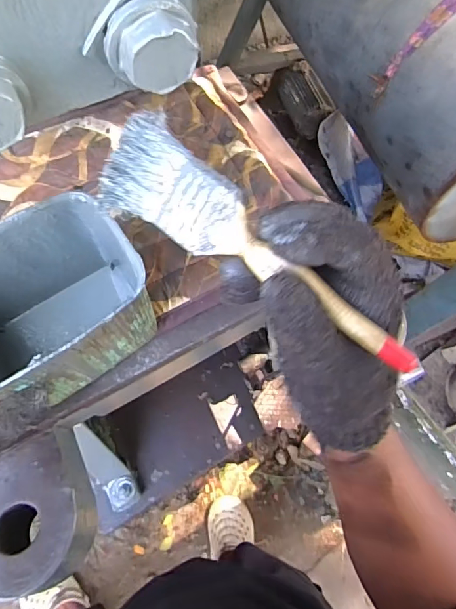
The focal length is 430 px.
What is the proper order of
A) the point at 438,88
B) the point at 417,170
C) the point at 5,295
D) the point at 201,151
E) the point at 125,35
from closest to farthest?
the point at 125,35 < the point at 5,295 < the point at 201,151 < the point at 438,88 < the point at 417,170

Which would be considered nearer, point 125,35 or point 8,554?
point 125,35

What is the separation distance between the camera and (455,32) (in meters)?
0.593

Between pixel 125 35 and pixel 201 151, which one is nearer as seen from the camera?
pixel 125 35

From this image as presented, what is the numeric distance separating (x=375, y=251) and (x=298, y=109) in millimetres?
1406

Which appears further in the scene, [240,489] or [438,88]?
[240,489]

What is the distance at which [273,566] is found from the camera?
547mm

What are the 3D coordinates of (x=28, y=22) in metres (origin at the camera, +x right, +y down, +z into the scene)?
(-0.097, -0.138, 0.195)

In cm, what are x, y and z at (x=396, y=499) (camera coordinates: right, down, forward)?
(11.0, 12.2, 29.5)

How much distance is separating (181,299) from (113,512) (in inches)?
31.43

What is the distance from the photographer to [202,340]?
49.7 centimetres

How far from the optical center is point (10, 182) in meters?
0.547

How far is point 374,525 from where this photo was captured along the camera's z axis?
31.3cm

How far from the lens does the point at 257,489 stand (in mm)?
1305

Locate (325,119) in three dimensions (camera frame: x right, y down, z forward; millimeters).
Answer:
(327, -627, 1347)

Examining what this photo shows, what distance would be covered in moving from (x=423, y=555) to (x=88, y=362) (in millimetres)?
300

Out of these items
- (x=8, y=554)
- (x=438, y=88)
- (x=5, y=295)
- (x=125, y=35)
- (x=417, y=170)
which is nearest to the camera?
(x=125, y=35)

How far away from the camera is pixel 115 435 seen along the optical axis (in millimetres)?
1159

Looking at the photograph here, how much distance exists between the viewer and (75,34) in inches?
8.28

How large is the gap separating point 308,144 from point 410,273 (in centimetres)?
58.2

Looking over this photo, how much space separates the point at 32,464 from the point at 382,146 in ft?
2.403

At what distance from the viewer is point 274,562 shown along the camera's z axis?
0.554 metres

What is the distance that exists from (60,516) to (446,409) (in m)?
0.889
